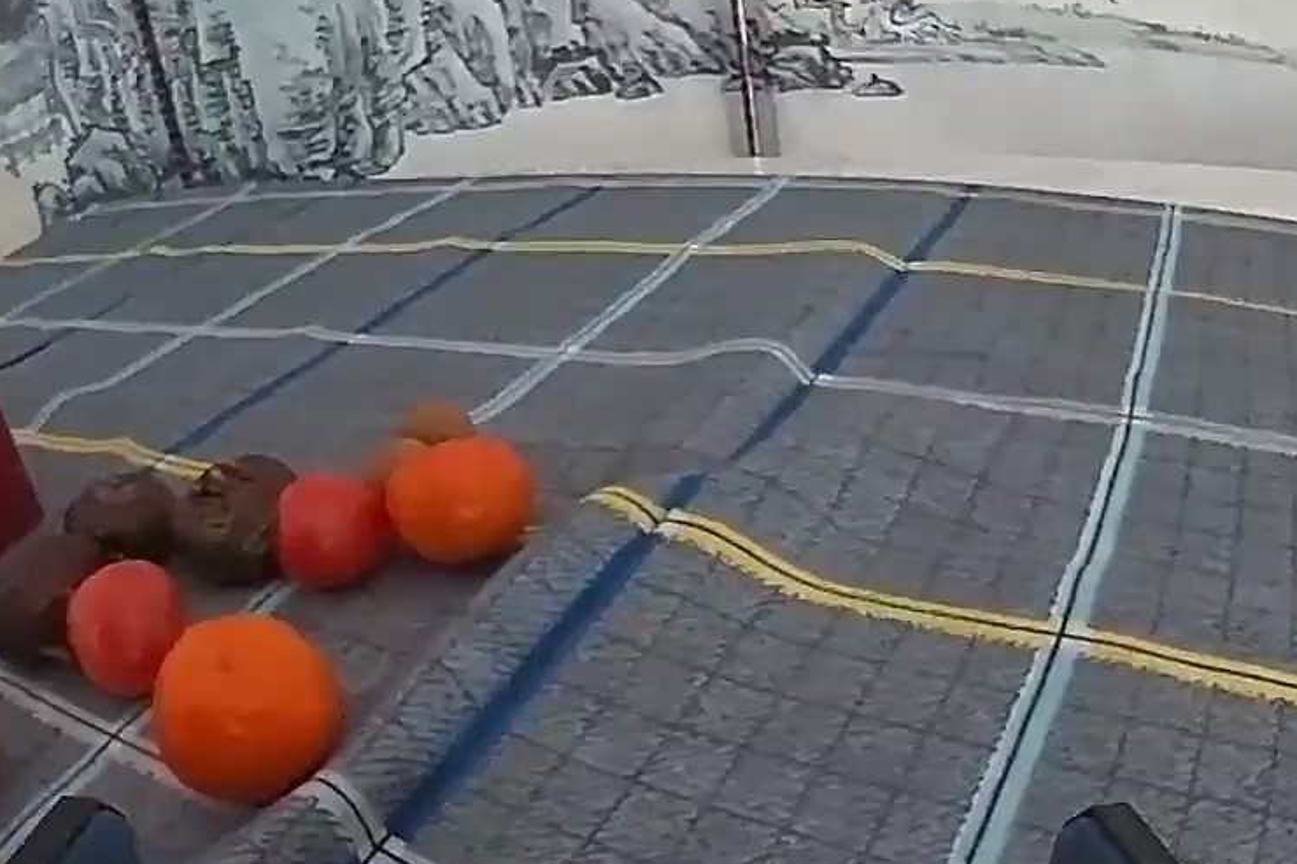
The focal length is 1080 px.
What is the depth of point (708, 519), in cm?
27.5
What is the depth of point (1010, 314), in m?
0.37
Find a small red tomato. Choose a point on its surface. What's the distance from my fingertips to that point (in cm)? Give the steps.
Where the fingertips would meet: at (597, 786), depth ≈ 12.9 cm
Small red tomato: at (326, 516), depth ≈ 27.1 cm
Ahead = object depth - fingertip depth = 27.1 - 12.9 = 14.2 cm
Right of the fingertips ≈ -6.8 cm
Down from the fingertips ≈ -2.9 cm
Straight-line distance = sqrt(ahead^2 + right^2 + down^2) = sqrt(14.2^2 + (-6.8)^2 + (-2.9)^2) = 16.0 cm
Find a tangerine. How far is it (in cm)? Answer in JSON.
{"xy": [249, 698], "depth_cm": 20.3}
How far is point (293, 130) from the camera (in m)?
0.83
